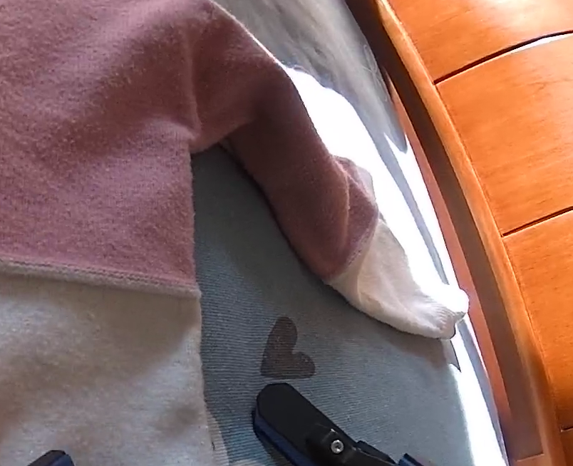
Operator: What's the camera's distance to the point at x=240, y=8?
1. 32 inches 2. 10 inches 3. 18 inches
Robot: 3
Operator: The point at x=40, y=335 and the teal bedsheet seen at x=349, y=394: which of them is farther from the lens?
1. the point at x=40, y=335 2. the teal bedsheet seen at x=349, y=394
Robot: 2
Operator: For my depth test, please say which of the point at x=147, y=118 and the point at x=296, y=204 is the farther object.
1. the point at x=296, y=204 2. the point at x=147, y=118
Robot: 1
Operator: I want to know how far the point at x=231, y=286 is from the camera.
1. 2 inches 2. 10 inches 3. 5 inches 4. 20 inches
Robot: 2
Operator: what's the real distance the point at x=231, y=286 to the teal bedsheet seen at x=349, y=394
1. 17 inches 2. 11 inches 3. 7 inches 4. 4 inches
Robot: 4
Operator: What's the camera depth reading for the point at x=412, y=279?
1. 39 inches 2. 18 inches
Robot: 2
